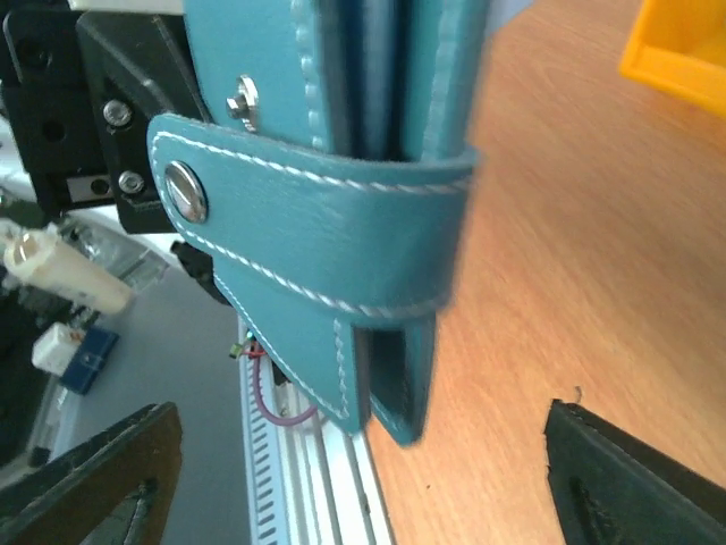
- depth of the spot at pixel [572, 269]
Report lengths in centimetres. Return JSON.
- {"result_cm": 35.4}
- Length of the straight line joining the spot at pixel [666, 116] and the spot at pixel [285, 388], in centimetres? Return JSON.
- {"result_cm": 43.1}
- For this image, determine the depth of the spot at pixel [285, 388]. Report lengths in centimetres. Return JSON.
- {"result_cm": 45.5}
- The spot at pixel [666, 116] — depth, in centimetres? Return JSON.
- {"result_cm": 38.0}
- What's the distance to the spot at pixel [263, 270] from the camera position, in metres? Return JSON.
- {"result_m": 0.062}
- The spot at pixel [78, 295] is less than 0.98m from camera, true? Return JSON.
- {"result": true}
